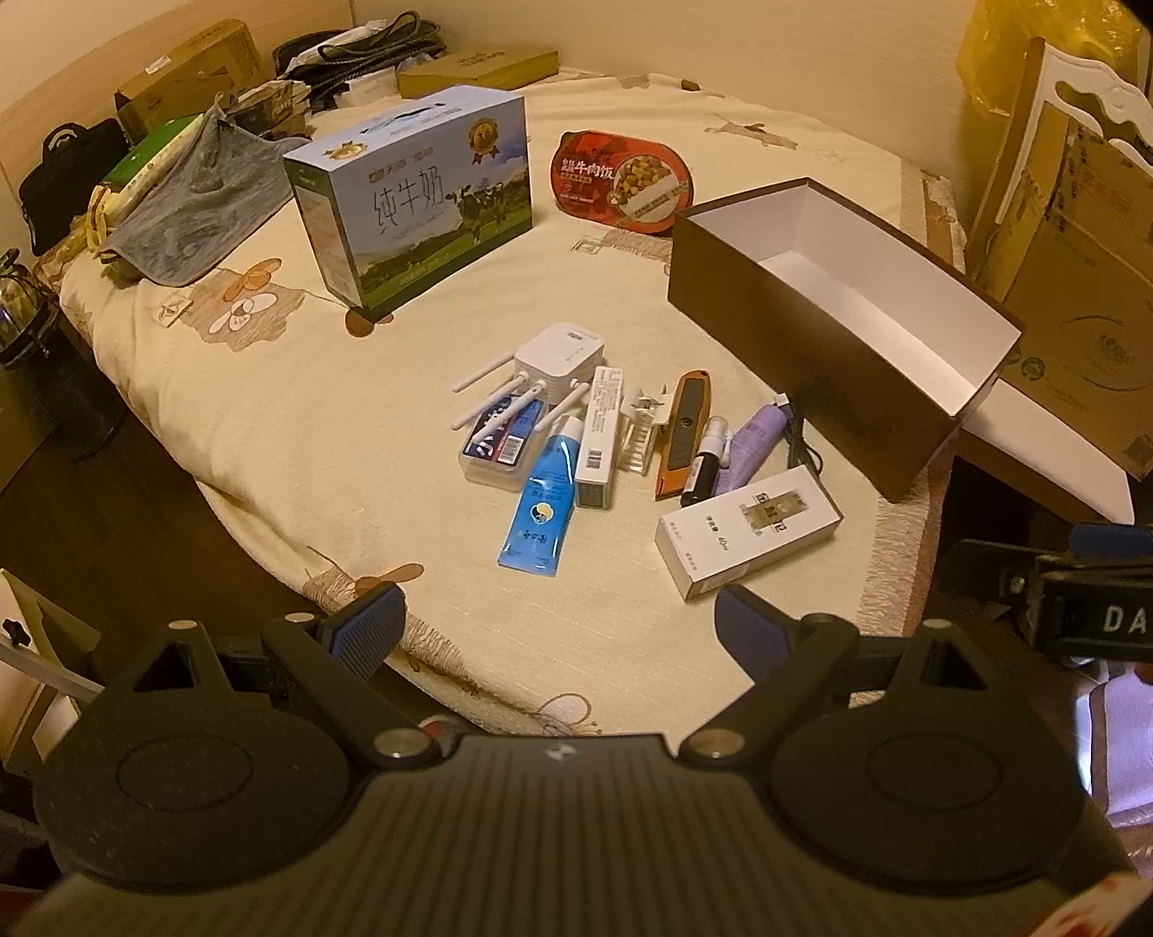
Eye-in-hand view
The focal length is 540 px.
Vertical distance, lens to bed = 390 mm
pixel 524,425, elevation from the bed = 29 mm
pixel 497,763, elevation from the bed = 322 mm
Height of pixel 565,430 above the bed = 24 mm
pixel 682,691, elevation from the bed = 0 mm
